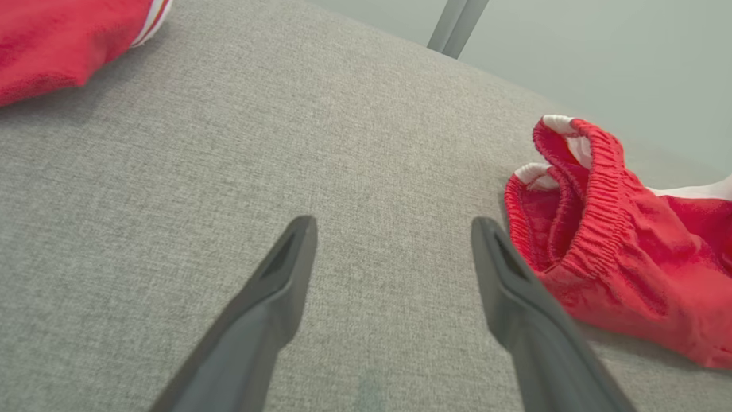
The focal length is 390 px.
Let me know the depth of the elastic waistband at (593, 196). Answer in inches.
6.8 in
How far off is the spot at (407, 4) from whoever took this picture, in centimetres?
66.9 cm
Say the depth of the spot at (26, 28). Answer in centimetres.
15.6 cm
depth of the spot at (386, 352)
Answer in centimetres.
15.5 cm
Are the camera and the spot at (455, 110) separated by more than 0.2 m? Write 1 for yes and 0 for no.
1
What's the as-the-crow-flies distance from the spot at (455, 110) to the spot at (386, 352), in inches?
8.2 in
